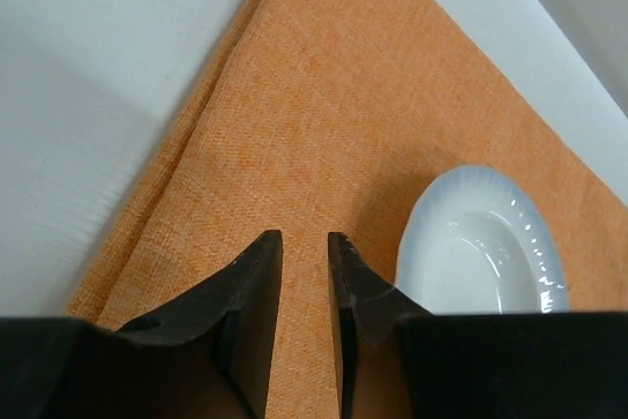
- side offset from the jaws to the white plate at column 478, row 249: Right by 0.11 m
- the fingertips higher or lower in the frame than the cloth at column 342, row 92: Lower
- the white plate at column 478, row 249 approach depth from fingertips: 0.08 m
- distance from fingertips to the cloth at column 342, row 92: 0.14 m
